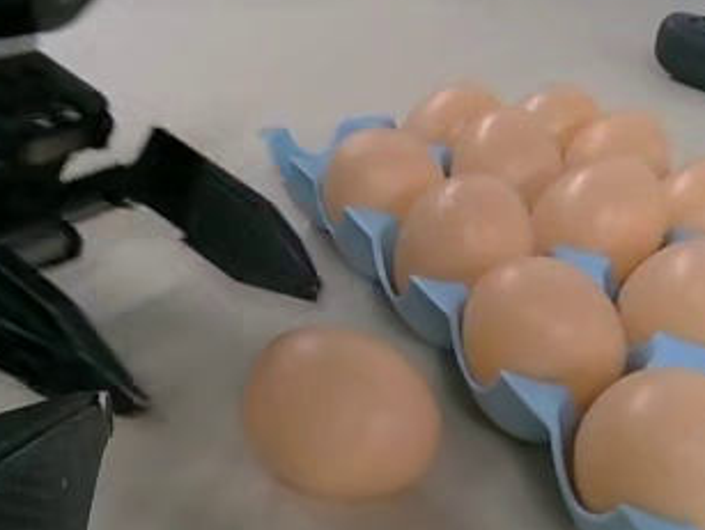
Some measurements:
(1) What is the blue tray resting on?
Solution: A pale, greyish surface
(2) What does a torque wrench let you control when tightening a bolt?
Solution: How much torque is applied
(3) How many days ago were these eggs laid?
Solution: I can't tell from the photo when they were laid.
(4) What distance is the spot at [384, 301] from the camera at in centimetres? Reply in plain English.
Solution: Along the camera's viewing axis, the spot at [384, 301] is 32.7 centimeters out.
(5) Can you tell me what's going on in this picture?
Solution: Black gripper fingers are near a single brown egg on a pale surface, beside a blue tray filled with more brown eggs.
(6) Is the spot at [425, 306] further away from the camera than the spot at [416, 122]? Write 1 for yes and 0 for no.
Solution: 0
